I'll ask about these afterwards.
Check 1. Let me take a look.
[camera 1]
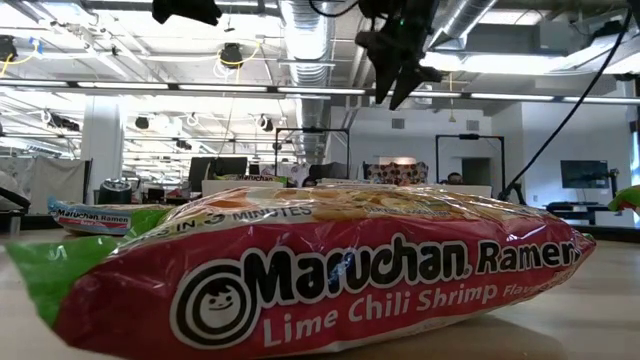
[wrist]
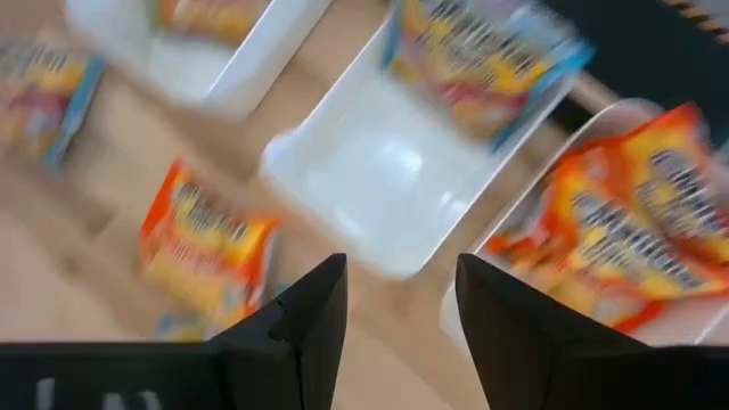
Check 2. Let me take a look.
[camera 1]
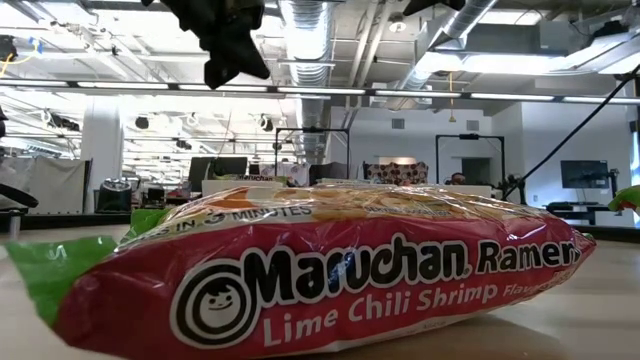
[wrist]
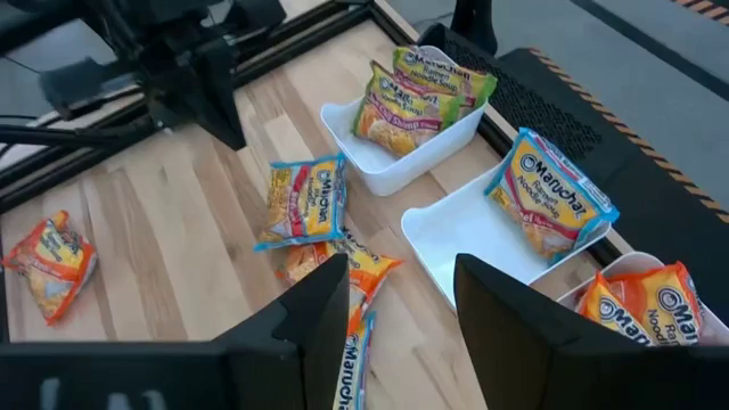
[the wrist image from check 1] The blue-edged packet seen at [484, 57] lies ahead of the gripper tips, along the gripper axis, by 17.3 cm.
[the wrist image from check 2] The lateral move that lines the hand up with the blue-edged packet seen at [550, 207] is 19.1 cm to the right.
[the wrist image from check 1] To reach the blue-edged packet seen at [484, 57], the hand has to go right.
